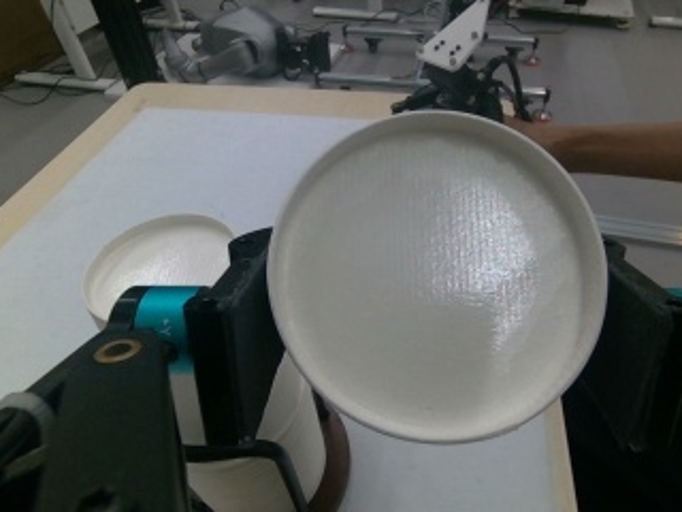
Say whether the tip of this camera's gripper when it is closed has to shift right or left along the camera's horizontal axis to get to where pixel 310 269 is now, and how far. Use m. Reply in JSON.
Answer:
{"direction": "left", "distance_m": 0.024}

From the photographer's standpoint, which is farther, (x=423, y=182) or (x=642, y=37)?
(x=642, y=37)

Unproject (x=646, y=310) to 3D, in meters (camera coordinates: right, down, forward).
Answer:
(0.050, 0.009, 0.071)

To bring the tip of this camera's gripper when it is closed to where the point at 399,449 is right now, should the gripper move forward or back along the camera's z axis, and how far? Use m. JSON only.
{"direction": "forward", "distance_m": 0.193}

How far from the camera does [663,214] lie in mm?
1303

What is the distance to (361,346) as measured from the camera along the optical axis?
0.258ft

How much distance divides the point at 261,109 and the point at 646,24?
2.64m

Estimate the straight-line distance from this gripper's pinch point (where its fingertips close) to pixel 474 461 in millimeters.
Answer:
232

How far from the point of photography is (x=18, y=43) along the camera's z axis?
218.6 centimetres

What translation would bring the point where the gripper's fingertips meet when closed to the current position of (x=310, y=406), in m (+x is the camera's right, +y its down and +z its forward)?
(-0.035, 0.070, 0.128)

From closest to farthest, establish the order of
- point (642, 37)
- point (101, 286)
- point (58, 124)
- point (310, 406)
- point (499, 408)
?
point (499, 408) < point (101, 286) < point (310, 406) < point (58, 124) < point (642, 37)

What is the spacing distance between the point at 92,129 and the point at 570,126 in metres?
0.59

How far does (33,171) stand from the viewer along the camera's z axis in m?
1.68

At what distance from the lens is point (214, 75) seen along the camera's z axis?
1.95 metres

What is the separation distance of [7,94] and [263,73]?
1124mm

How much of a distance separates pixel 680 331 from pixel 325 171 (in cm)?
6.4

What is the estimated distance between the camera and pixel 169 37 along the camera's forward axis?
2.36 meters

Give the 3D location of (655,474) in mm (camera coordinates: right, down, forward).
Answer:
(290, 202, 401)

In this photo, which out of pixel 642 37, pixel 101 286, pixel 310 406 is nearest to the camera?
pixel 101 286

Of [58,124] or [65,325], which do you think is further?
[58,124]

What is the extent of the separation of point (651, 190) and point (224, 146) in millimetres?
1388

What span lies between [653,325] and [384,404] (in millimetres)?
45

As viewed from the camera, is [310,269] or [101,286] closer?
[310,269]

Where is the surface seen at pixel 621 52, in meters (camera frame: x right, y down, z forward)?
(1.351, -0.983, 2.108)

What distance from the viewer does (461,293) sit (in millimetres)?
80

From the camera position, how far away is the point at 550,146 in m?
0.44

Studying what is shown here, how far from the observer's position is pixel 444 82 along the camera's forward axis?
1.302ft
